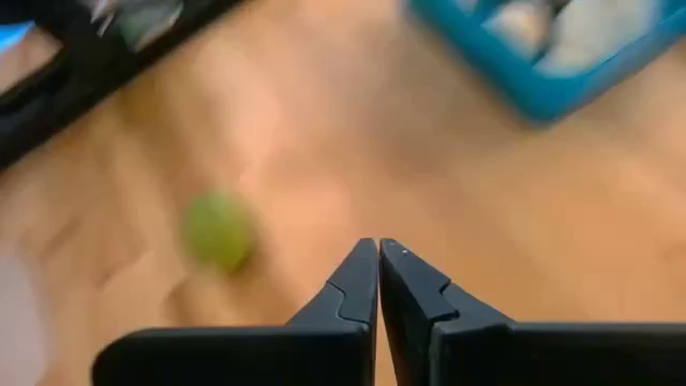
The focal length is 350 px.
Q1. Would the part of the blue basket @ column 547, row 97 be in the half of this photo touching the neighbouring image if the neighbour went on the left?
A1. no

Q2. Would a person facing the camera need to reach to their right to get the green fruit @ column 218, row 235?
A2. yes

